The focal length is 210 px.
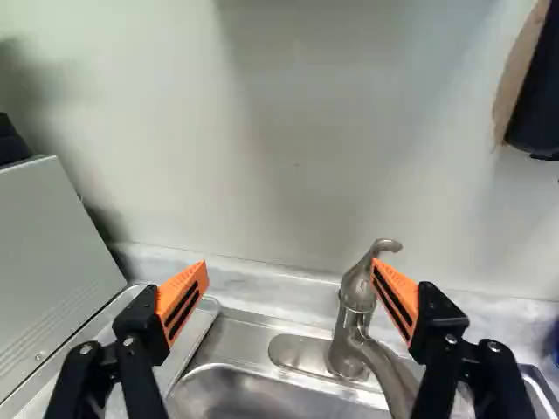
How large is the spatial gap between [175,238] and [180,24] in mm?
367

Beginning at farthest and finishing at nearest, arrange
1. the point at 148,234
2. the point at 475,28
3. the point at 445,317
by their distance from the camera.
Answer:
the point at 148,234 > the point at 475,28 > the point at 445,317

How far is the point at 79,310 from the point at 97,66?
0.419 metres

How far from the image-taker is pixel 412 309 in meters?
0.120

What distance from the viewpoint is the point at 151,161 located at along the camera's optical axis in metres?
0.369

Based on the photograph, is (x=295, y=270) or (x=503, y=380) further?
(x=295, y=270)

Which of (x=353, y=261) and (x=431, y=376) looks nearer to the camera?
(x=431, y=376)

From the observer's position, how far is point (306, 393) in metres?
0.329

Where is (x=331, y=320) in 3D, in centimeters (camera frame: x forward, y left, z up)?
(41.4, -8.8, -20.3)

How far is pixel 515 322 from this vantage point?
32.5cm

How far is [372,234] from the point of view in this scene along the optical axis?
33.8cm

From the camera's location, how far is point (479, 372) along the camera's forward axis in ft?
0.327

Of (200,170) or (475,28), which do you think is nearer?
(475,28)

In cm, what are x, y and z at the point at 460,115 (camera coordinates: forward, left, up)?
(23.5, -19.9, 11.8)

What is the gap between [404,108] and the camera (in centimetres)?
24.5

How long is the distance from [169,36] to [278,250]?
35.4 cm

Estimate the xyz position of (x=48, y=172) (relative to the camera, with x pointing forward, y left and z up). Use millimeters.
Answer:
(315, 372, 72)

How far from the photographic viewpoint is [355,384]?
0.321 m

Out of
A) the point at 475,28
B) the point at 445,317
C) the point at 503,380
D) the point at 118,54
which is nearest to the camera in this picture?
the point at 503,380

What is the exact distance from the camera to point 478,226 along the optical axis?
0.958 ft

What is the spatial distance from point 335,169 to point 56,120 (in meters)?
0.514

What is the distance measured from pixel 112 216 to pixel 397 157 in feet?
1.911

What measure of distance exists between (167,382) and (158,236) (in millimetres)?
276
